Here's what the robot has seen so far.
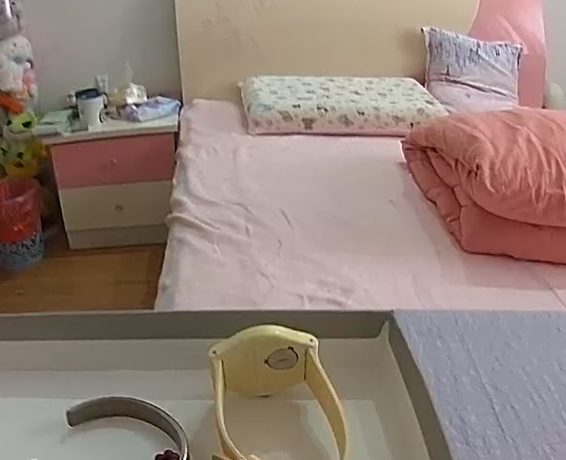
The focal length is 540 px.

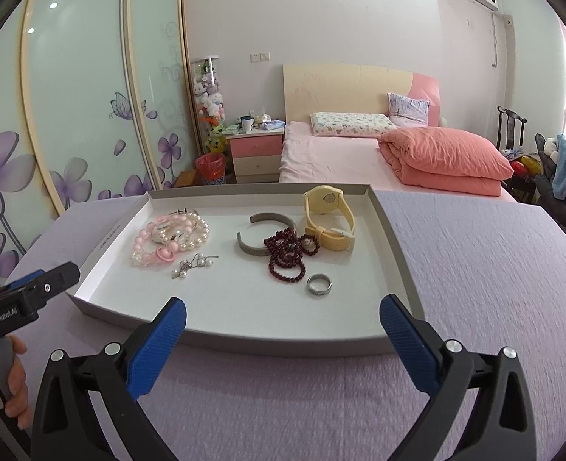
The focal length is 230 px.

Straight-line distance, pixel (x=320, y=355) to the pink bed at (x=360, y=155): 4ft.
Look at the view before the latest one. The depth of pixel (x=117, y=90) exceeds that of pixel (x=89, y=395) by 5ft.
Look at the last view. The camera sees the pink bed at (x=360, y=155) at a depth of 4ft.
